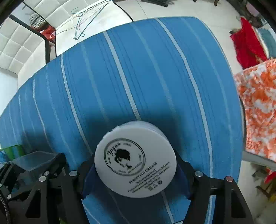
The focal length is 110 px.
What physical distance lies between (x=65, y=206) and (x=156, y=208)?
13.1cm

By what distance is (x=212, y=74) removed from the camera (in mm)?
105

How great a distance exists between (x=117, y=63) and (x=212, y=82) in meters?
0.107

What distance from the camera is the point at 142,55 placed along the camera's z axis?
0.111 m

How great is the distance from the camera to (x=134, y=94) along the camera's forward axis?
4.46 inches

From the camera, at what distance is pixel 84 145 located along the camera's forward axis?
0.119 meters

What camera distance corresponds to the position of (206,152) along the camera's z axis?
10.8 cm

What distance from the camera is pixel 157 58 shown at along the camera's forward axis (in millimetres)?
110

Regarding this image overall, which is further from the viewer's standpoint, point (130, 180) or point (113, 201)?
point (113, 201)

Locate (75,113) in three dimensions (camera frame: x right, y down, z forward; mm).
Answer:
(-73, 1, 119)

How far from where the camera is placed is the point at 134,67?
112mm

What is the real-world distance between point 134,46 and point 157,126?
91 millimetres

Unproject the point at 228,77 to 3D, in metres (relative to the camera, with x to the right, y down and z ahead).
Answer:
(0.111, -0.045, 0.103)

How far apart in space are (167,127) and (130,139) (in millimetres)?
47

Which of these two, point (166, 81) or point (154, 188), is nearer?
point (154, 188)

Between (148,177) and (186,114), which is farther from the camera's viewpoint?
(186,114)

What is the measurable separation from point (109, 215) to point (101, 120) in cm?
15.5

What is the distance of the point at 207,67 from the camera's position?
0.106 meters

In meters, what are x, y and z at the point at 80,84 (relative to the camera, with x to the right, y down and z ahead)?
(-0.066, -0.033, 0.118)

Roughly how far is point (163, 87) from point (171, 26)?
8.4 cm

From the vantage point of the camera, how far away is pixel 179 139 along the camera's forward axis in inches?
4.34
